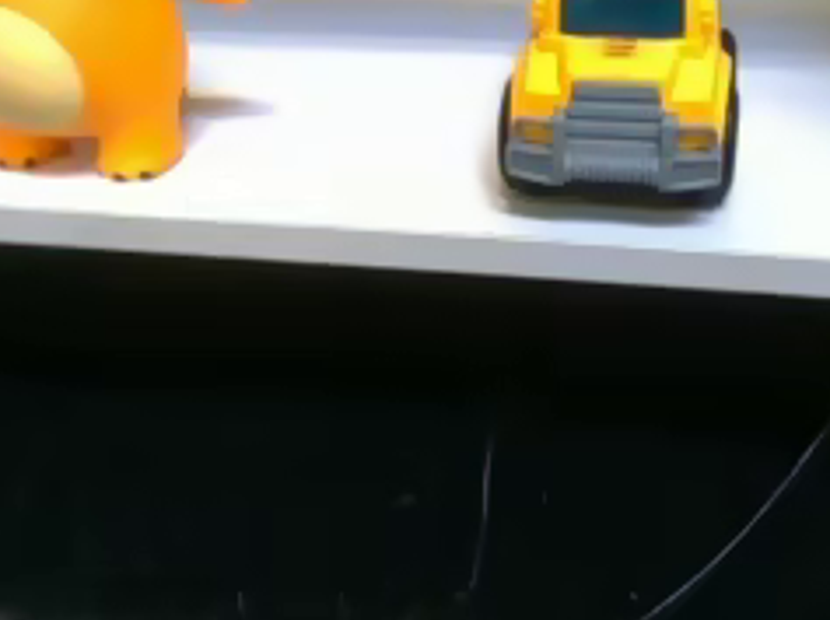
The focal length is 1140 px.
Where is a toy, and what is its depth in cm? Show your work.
Location: (618, 106)
Edge pixels: (529, 37), (731, 50)
Span in pixels = sqrt((731 - 529)^2 + (50 - 37)^2) = 202 px
Physical span ≈ 5.3 cm
Distance from the camera = focal length * physical span / span in pixels = 1140 * 5.3 / 202 = 29.9 cm
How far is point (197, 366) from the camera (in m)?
0.411
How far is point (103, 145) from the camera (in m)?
0.328
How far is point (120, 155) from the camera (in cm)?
32.9
